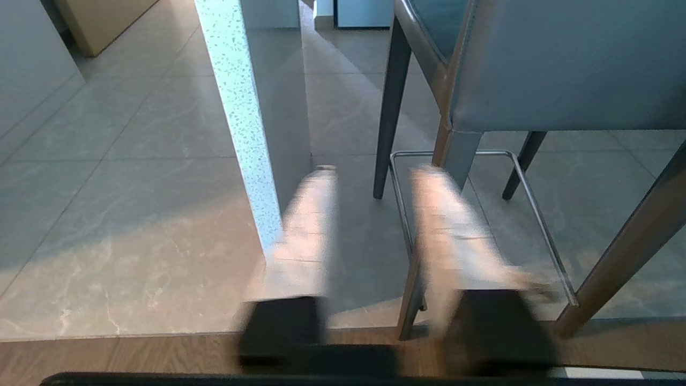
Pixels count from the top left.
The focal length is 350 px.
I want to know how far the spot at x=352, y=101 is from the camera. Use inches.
55.6
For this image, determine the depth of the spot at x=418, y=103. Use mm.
1406
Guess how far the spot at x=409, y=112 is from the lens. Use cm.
135.5
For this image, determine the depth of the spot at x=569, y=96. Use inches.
13.3
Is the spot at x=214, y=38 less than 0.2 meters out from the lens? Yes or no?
No
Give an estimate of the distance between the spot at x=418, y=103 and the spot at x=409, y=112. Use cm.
8.4
